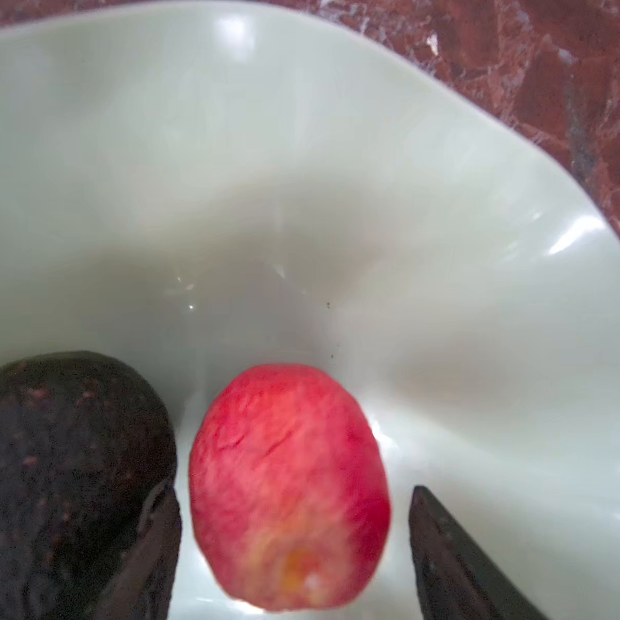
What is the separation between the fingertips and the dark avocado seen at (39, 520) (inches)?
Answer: Estimated at 2.2 inches.
